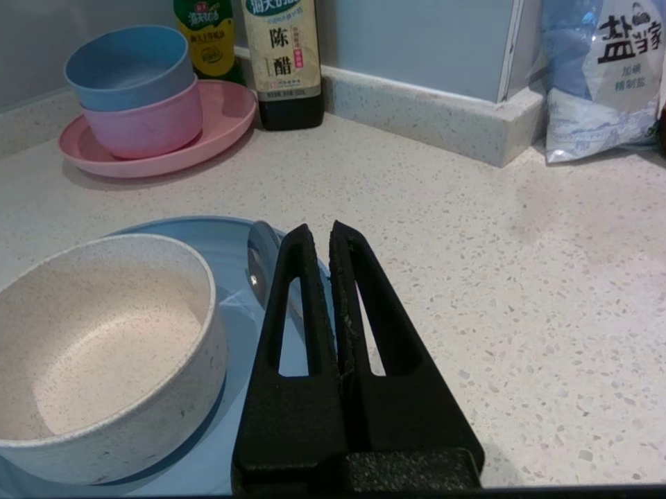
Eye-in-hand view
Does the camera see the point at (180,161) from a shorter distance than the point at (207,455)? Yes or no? no
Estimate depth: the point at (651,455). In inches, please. The point at (651,455) sits about 7.4 inches away.
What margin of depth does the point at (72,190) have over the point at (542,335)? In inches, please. Approximately 6.1 inches.
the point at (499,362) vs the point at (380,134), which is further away The point at (380,134) is further.
